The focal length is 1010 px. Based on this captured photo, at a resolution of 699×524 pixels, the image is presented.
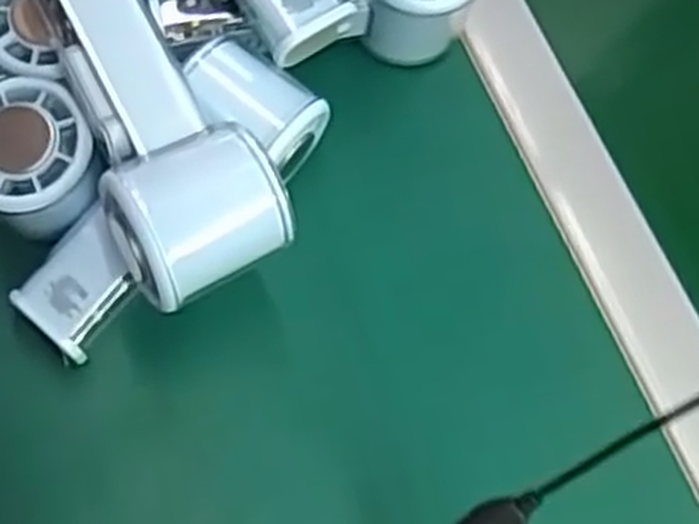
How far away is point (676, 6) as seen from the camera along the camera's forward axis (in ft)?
2.889

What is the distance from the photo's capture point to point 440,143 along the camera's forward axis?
48.6 centimetres

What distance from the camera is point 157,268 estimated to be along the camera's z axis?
1.212 ft

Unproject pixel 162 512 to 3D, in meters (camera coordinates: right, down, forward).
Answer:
(-0.078, 0.103, 0.424)

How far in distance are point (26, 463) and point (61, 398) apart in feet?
0.098

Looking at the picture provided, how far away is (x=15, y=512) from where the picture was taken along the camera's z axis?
1.339 feet

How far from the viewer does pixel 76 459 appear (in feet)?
1.385

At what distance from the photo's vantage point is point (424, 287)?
0.468m

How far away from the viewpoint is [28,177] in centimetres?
38.6

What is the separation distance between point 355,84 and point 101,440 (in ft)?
0.670

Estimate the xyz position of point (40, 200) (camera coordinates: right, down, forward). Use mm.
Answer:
(-122, -24, 387)

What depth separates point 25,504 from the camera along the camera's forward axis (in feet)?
1.345

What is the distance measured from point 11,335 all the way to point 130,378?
0.054 m

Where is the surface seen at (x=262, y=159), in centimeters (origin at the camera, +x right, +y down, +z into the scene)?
(-3.3, -3.9, 38.3)

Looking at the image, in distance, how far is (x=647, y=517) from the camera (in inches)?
17.74

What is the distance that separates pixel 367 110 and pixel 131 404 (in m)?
0.177

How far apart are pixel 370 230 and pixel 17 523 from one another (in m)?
0.198
